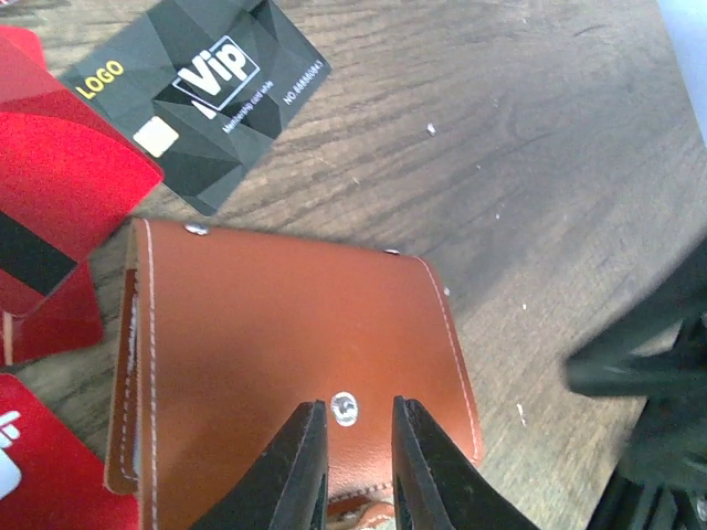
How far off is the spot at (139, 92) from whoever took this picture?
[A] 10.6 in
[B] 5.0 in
[B] 5.0 in
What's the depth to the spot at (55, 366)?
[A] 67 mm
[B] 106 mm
[B] 106 mm
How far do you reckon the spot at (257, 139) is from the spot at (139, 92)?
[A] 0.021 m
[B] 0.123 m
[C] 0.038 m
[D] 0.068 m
[C] 0.038 m
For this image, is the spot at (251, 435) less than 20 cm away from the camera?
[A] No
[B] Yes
[B] Yes
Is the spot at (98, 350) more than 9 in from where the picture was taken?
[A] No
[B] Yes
[A] No
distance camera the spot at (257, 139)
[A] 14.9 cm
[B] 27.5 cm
[A] 14.9 cm
